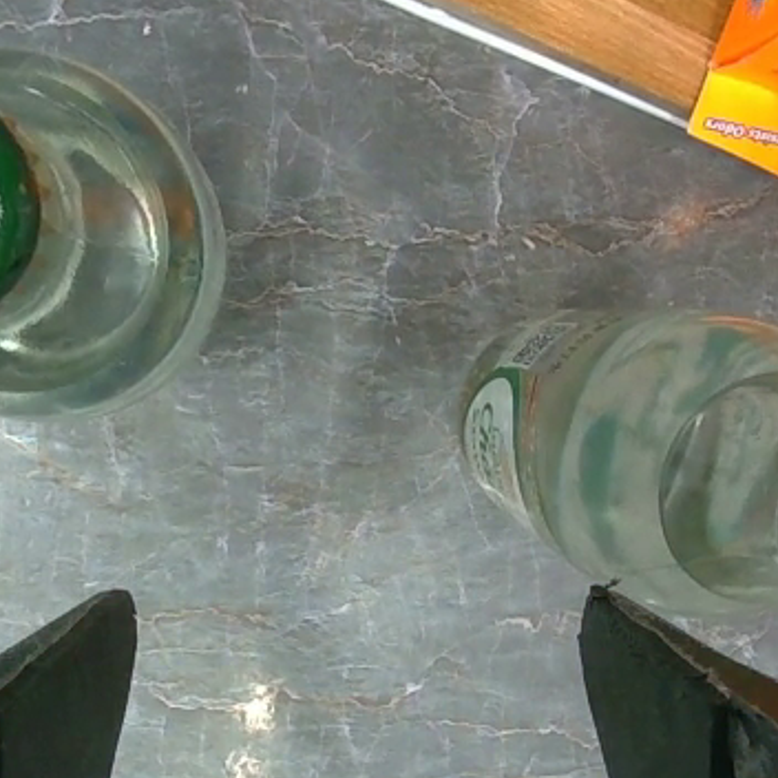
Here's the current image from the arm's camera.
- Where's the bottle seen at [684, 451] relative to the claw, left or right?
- right
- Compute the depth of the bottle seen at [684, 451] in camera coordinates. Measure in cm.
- approximately 15.3cm
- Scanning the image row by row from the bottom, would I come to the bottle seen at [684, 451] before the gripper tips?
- no
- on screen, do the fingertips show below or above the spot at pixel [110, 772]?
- above
